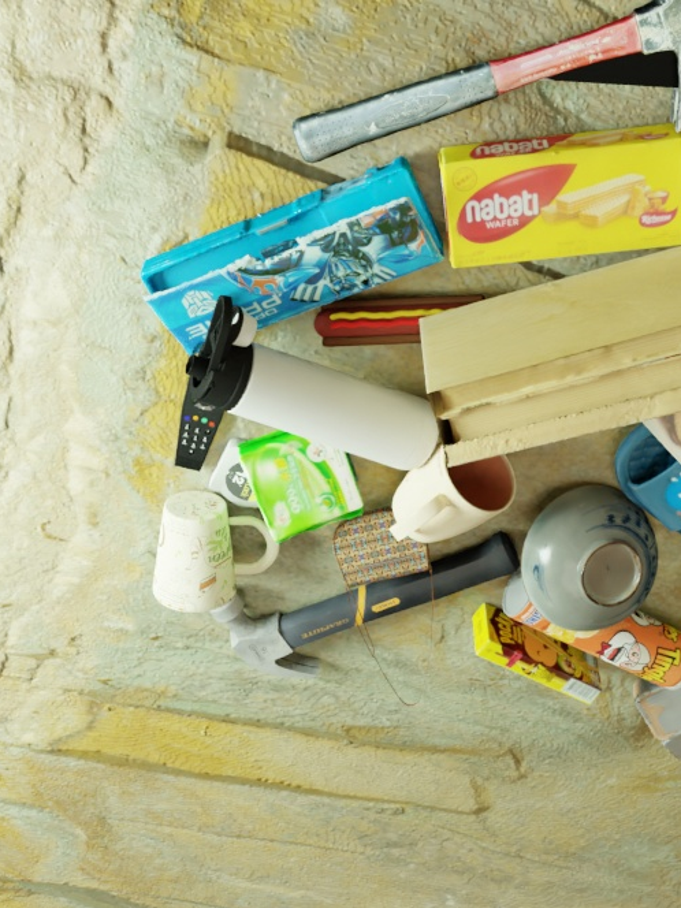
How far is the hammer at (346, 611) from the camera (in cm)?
129.2
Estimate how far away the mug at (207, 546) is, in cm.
122.3
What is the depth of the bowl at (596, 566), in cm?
122.4
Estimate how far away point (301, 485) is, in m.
1.16
